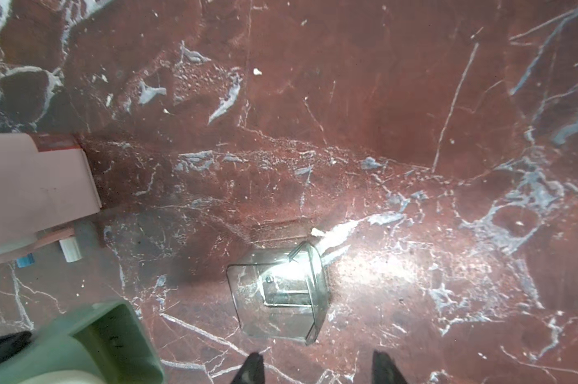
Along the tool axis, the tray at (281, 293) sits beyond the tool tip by 0.095m.
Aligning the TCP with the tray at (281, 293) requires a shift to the left.
